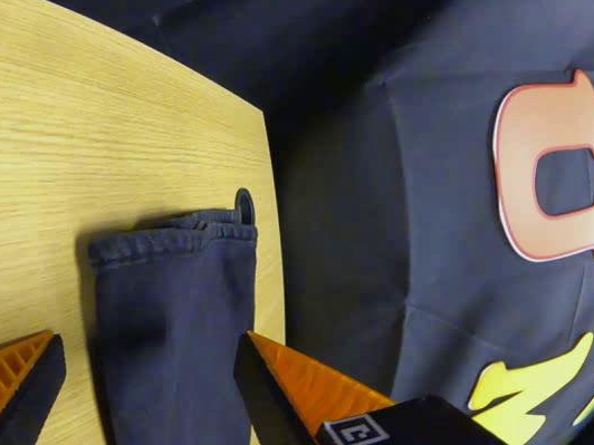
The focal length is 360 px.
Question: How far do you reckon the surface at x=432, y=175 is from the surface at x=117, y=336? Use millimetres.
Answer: About 457 millimetres apart.

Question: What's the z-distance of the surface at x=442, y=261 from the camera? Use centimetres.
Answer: It's roughly 49.7 centimetres from the lens.

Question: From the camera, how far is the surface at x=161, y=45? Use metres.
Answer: Maybe 0.550 metres.

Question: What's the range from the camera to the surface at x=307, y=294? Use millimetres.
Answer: About 556 millimetres.

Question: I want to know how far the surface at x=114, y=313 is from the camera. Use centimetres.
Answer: Around 15.0 centimetres.

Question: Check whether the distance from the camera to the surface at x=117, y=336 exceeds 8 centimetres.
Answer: Yes.

